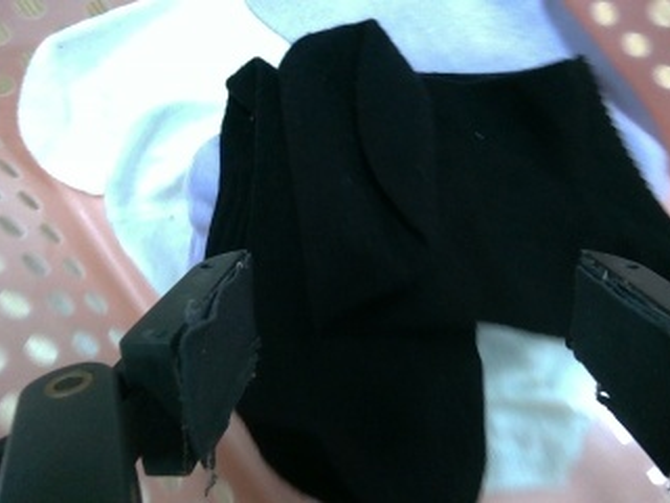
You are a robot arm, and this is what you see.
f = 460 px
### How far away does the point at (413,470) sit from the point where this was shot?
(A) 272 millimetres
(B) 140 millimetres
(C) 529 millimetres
B

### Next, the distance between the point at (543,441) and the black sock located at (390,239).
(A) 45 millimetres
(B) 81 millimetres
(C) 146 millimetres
B

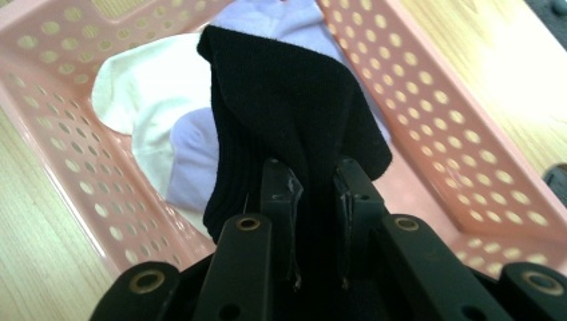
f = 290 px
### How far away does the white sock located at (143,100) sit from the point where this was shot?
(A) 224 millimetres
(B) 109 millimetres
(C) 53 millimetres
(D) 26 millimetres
A

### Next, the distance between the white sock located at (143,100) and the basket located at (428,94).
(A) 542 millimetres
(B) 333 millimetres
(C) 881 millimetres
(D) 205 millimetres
D

